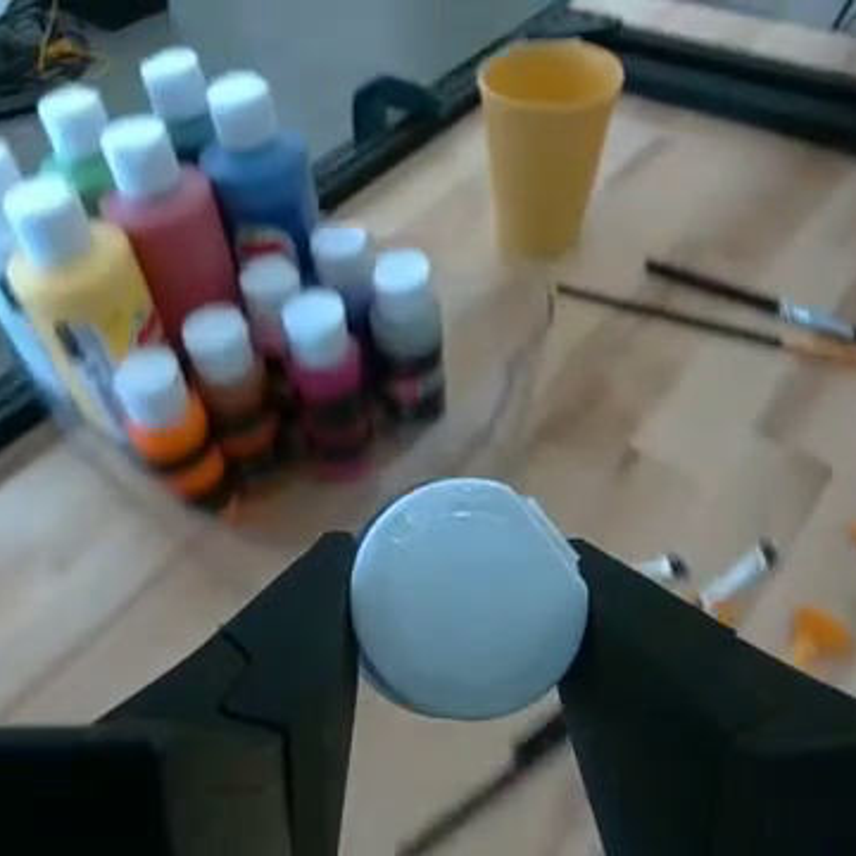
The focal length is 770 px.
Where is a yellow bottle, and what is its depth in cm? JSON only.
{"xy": [72, 272], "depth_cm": 31.4}
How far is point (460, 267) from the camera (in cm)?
55.4
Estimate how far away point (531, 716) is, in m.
0.34
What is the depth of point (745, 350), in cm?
48.4
